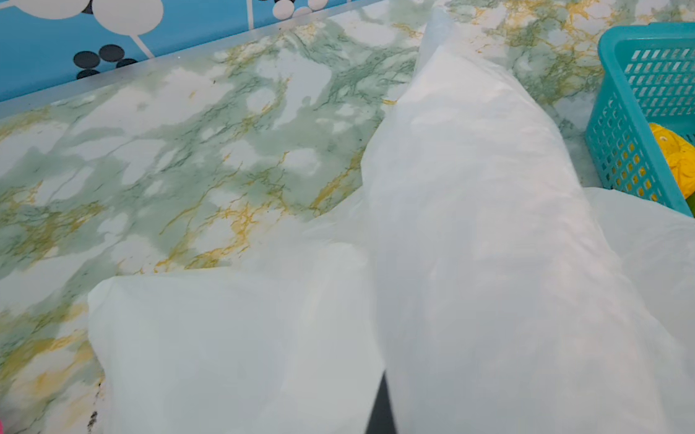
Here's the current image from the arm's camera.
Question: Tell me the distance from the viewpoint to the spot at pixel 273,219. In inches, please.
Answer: 14.2in.

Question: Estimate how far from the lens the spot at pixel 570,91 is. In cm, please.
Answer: 41.4cm.

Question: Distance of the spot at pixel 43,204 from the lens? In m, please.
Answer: 0.362m.

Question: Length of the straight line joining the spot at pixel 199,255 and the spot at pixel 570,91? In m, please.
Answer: 0.392m.

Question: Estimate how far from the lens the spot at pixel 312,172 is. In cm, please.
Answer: 37.4cm.

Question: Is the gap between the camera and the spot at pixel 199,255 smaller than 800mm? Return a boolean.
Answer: True

